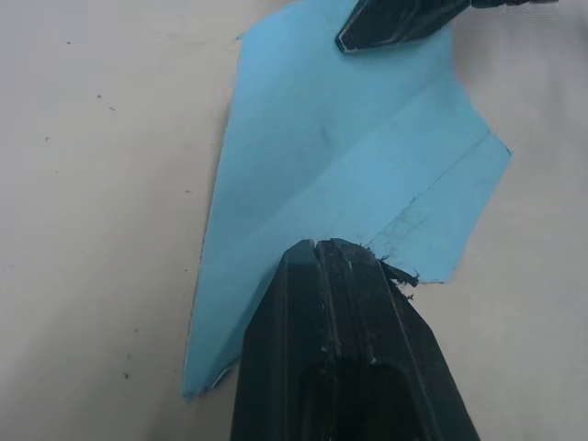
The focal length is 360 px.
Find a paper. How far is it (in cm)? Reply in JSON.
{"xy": [366, 147], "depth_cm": 12.0}
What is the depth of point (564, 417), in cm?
9.4
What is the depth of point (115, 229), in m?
0.095
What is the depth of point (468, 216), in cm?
11.7
